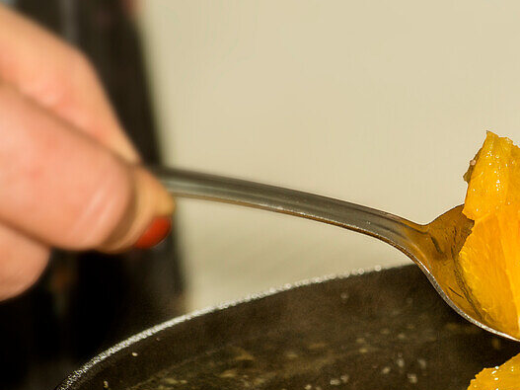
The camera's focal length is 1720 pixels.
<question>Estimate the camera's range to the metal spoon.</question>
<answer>40.3 centimetres</answer>
